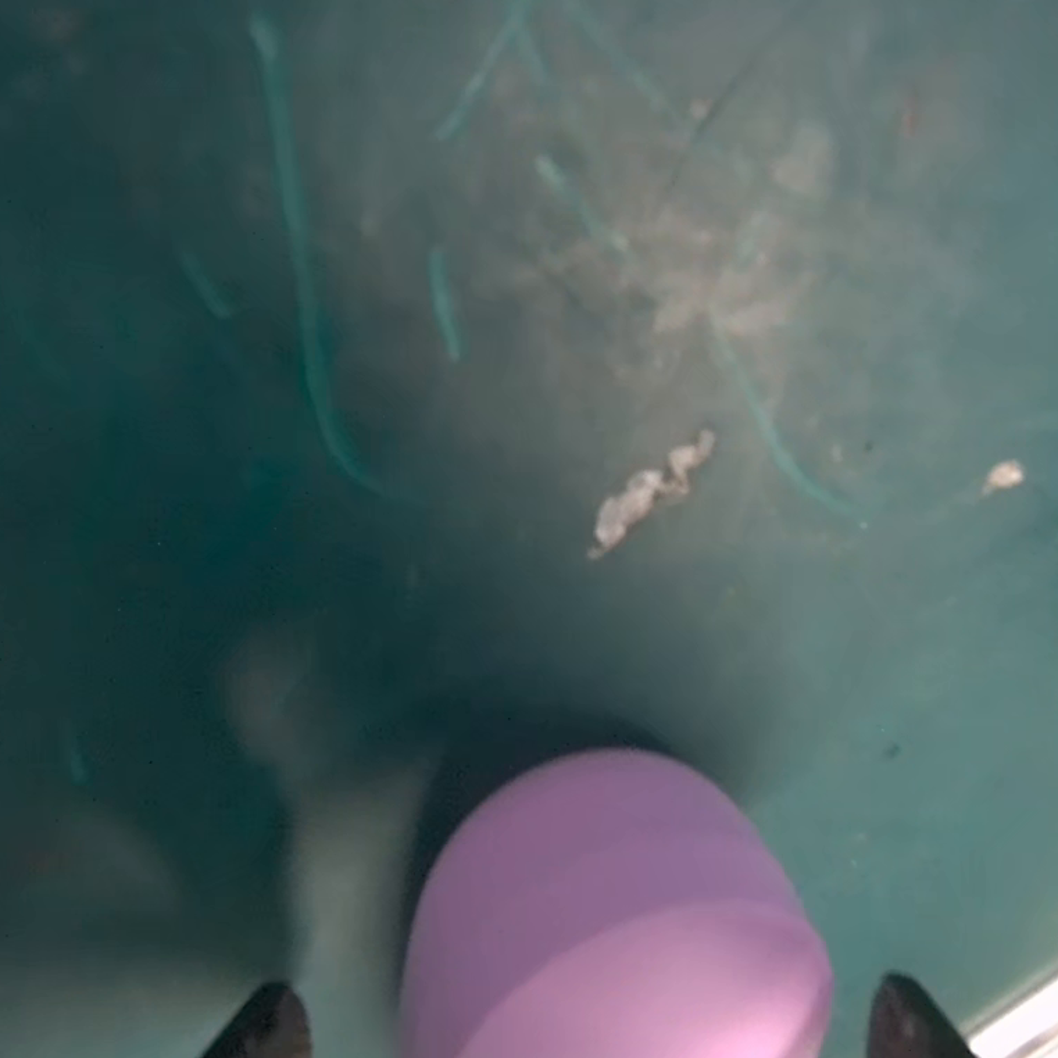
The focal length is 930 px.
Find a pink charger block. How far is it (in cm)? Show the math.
Position in the image: (618, 983)
Endpoints: (403, 989), (830, 989)
Apparent span = 830 − 403 = 427 px
Real span ≈ 4.1 cm
Depth = focal length × real span ÷ apparent span = 930 × 4.1 ÷ 427 = 8.9 cm
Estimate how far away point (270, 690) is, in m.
0.086
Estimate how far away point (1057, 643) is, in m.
0.118
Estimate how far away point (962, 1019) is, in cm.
15.4
